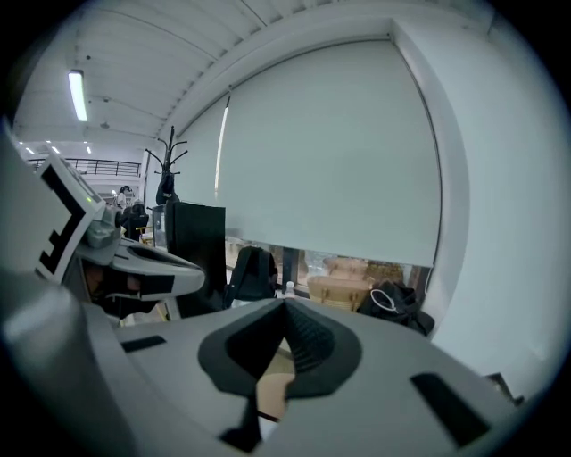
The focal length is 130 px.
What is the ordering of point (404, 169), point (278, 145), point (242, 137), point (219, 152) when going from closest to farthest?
point (404, 169), point (278, 145), point (242, 137), point (219, 152)

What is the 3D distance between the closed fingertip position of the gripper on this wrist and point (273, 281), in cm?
88.7

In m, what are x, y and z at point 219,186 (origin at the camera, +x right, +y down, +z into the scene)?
(-0.625, -0.416, 1.160)

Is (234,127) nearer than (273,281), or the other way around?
(273,281)

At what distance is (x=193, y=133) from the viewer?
4.833 feet

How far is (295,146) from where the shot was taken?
803 mm

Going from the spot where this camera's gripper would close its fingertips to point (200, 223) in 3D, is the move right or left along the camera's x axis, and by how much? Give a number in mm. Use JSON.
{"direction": "left", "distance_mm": 488}

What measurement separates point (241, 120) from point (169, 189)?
0.88 m

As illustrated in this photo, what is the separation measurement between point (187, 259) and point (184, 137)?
7.307 ft

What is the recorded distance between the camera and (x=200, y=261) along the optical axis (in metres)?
0.71

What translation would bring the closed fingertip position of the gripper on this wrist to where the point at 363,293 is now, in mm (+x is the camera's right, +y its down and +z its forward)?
(388, 258, 474)

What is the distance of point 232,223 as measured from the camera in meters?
1.10

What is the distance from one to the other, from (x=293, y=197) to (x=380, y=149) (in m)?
0.58

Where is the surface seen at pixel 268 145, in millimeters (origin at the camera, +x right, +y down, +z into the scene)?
(-129, -628, 892)

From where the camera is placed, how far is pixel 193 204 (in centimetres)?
64.5

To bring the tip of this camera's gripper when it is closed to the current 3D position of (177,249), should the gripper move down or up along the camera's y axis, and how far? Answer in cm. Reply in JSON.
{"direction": "down", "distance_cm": 4.6}

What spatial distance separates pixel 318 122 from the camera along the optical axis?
721mm

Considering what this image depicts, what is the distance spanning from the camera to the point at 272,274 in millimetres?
977

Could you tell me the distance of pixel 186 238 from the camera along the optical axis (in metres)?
0.63

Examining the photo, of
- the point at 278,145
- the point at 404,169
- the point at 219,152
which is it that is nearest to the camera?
the point at 404,169

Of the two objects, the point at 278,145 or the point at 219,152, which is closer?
the point at 278,145

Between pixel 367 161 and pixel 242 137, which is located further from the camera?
pixel 242 137

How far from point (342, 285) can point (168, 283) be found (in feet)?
2.34

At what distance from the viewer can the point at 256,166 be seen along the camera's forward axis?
0.95 m

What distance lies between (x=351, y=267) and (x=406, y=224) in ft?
1.81

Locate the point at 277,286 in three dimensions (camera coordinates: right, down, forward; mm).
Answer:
(-74, 445, 1014)

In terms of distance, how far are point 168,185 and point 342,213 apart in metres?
1.22
